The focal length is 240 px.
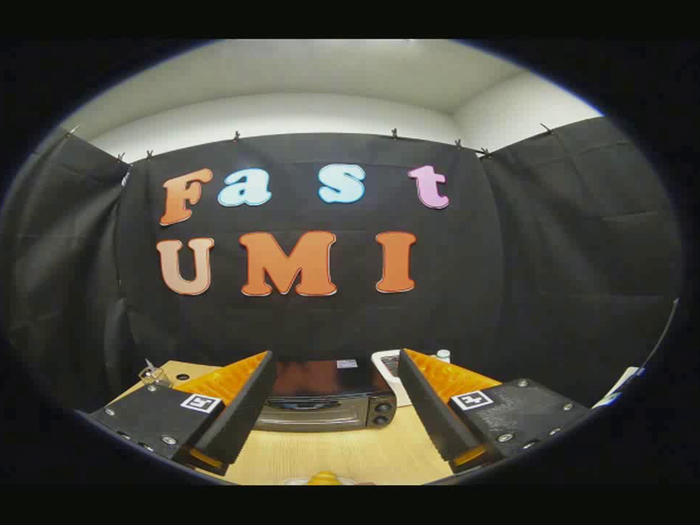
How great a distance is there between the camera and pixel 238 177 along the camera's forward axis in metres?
0.90

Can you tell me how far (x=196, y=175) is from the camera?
87.5 centimetres

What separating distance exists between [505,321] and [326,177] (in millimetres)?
1172

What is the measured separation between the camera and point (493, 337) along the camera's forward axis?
1.04 meters

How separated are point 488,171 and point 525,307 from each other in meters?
0.85

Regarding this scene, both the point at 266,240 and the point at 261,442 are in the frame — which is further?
the point at 266,240

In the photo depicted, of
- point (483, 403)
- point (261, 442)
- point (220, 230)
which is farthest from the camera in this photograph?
point (220, 230)

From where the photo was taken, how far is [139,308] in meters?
0.80

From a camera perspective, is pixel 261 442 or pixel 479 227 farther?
pixel 479 227

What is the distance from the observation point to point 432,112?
4.504ft

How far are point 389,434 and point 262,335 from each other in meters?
0.69

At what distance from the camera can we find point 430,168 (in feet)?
3.39

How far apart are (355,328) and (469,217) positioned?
807mm

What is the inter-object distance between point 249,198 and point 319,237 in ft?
1.17

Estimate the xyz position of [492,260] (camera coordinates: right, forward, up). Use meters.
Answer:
(0.722, 1.053, 0.018)

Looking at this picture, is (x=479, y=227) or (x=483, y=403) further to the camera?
(x=479, y=227)

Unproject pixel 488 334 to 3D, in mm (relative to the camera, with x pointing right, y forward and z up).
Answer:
(729, 1034, -415)

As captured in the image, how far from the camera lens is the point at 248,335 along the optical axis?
893 mm

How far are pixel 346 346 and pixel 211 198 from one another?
947 millimetres

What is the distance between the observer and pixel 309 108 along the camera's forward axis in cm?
117.7

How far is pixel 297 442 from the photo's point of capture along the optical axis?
0.37 m

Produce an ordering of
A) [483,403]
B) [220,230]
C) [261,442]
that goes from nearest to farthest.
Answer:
[483,403]
[261,442]
[220,230]

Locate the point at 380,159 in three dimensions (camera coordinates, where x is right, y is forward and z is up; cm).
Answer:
(14.5, 100.3, 54.8)
